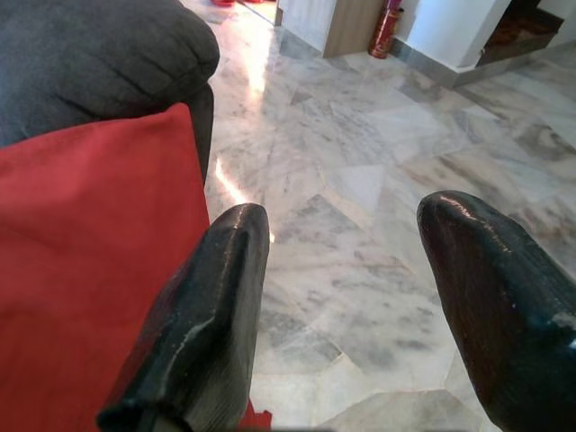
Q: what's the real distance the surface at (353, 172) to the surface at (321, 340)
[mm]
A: 599mm.
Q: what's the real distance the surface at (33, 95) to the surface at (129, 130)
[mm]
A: 92mm.
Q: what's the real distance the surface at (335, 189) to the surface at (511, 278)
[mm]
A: 1072mm.
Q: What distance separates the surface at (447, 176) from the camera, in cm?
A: 128.4cm.
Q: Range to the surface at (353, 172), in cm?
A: 119.8cm.
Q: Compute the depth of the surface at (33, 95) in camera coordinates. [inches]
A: 14.0in.
